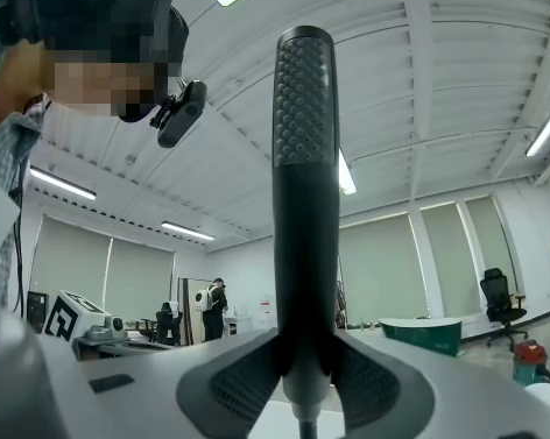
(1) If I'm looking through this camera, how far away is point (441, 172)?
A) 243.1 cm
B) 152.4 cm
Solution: A
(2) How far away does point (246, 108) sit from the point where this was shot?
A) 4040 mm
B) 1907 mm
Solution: B
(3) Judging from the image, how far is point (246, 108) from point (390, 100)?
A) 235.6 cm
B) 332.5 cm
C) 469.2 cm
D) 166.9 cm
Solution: D
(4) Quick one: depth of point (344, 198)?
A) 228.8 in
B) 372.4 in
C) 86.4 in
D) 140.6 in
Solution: D
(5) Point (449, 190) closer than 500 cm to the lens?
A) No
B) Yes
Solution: B
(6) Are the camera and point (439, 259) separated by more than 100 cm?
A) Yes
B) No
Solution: A
